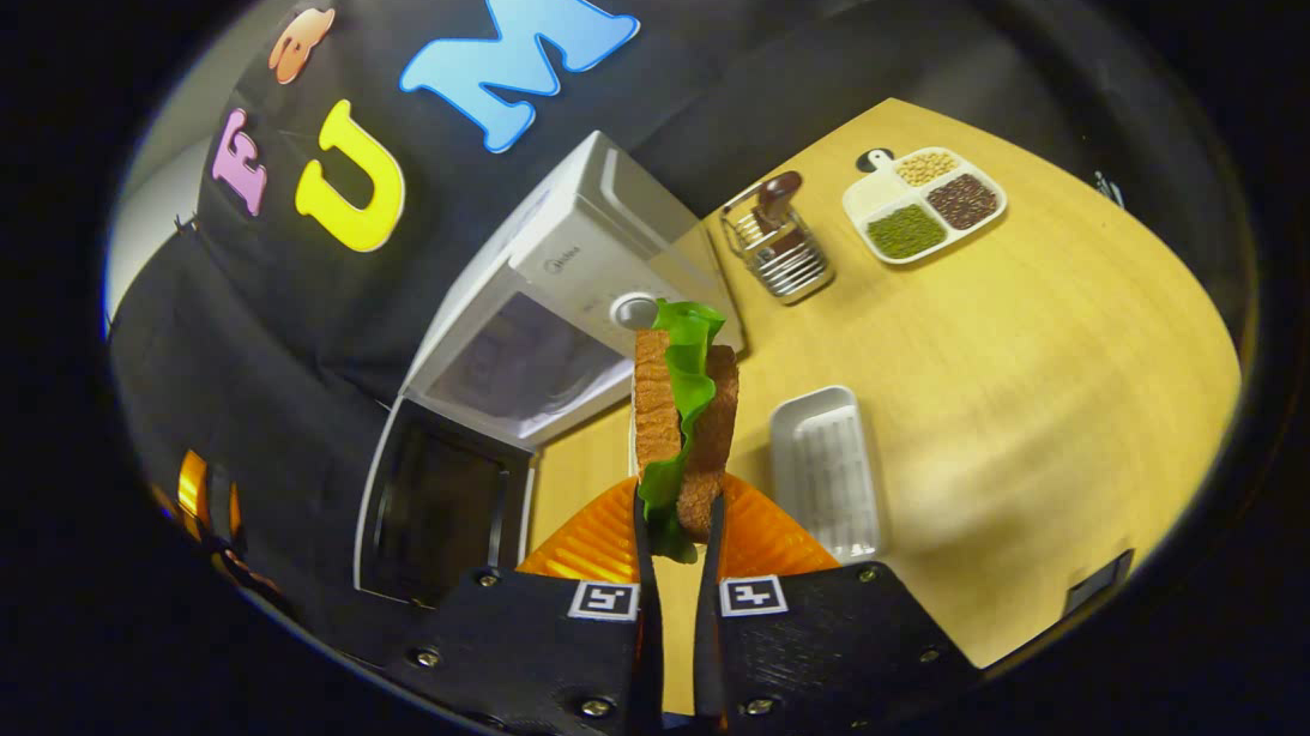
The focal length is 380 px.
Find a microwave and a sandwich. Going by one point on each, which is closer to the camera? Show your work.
Microwave: at (598, 249), depth ≈ 28.0 cm
Sandwich: at (683, 366), depth ≈ 13.0 cm
Depths: 13.0 < 28.0
Answer: sandwich
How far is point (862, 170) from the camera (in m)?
0.41
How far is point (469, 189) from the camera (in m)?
0.57
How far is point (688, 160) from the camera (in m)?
0.57
